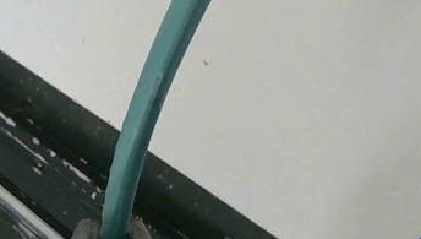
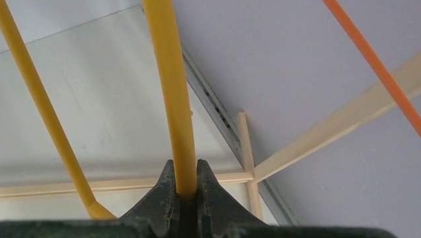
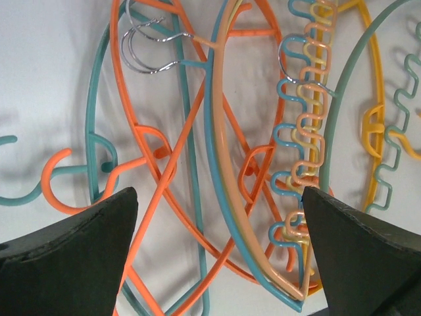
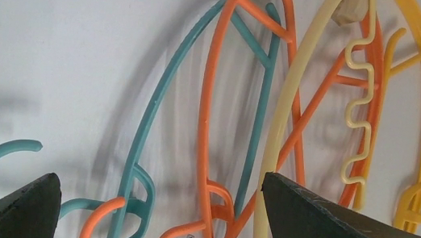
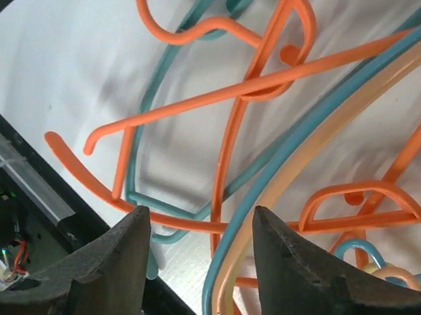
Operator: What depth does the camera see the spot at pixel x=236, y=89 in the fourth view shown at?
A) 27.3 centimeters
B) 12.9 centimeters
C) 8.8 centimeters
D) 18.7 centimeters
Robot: A) 27.3 centimeters
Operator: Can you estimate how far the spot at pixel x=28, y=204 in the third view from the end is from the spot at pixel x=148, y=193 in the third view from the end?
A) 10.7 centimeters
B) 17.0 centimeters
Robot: A) 10.7 centimeters
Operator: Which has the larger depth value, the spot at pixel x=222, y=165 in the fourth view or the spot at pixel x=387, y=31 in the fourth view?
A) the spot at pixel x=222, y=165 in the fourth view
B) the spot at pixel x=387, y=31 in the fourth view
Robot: B) the spot at pixel x=387, y=31 in the fourth view
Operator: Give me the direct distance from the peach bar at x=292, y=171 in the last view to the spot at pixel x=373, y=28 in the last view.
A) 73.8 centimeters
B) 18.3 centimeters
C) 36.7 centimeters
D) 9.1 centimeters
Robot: D) 9.1 centimeters
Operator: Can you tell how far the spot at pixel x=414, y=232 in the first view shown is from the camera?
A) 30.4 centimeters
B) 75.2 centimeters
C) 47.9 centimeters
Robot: A) 30.4 centimeters
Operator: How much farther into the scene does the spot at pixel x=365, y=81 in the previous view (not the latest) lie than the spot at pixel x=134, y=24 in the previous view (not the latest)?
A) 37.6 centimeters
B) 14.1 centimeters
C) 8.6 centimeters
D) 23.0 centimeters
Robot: C) 8.6 centimeters
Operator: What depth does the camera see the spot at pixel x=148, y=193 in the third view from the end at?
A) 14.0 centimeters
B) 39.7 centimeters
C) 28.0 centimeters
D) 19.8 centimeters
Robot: C) 28.0 centimeters
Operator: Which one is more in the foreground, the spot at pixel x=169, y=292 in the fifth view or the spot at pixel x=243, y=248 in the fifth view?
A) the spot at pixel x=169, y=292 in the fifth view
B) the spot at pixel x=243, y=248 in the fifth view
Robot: B) the spot at pixel x=243, y=248 in the fifth view
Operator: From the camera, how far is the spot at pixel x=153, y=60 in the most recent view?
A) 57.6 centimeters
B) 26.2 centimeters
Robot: B) 26.2 centimeters
